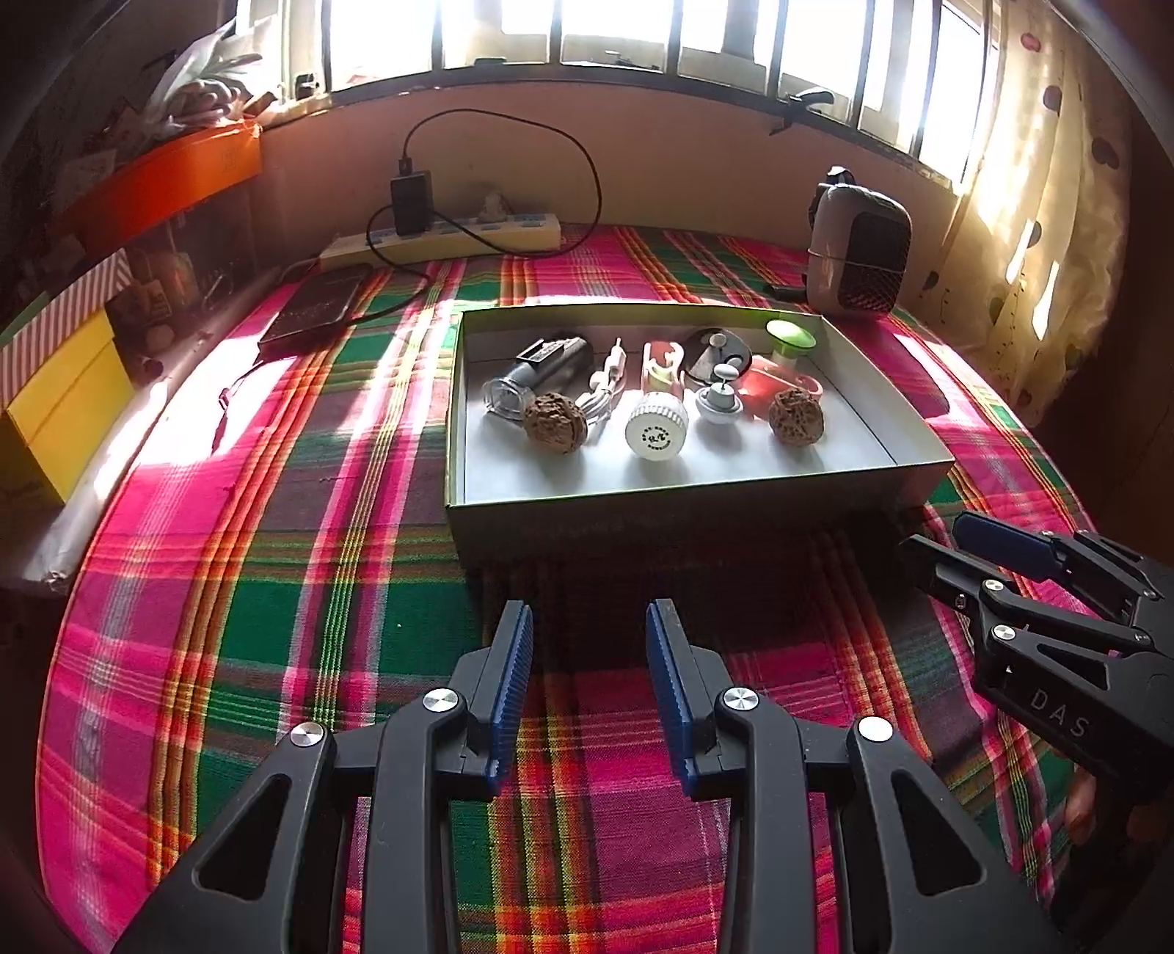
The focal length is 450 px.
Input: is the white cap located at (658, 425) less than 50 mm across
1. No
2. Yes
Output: 2
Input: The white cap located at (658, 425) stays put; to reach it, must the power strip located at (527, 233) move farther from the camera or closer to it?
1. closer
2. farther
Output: 1
